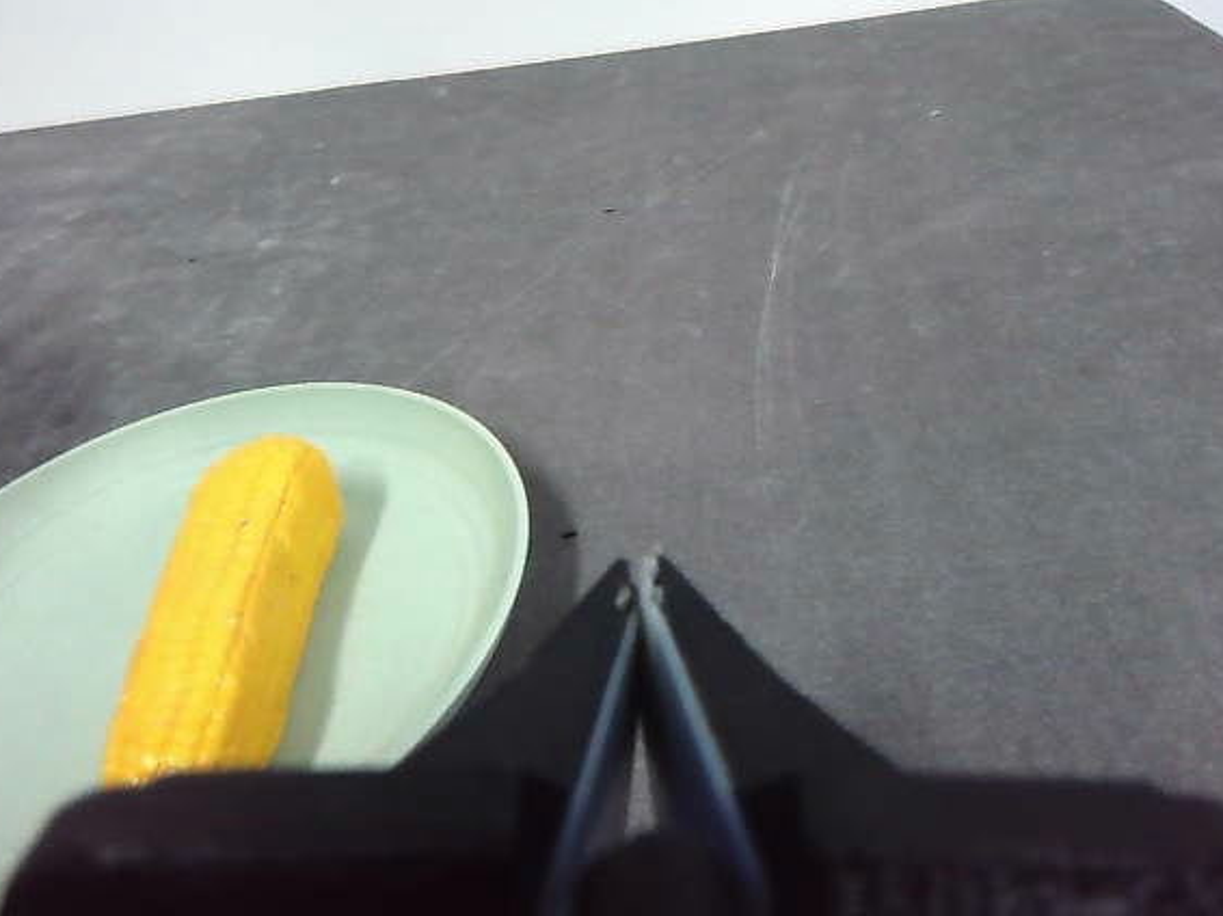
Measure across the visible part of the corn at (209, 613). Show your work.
True size ≈ 3.9 cm
Edges: (156, 596), (304, 643)
Apparent size = sqrt((304 - 156)^2 + (643 - 596)^2) = 155 px
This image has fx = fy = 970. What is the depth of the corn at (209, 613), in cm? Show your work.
Distance from the camera = focal length * true size / apparent size = 970 * 3.9 / 155 = 24.4 cm
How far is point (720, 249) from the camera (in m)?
0.452
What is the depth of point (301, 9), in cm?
72.8
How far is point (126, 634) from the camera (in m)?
0.293
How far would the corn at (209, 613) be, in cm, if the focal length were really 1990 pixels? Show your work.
Distance from the camera = focal length * true size / apparent size = 1990 * 3.9 / 155 = 50.1 cm
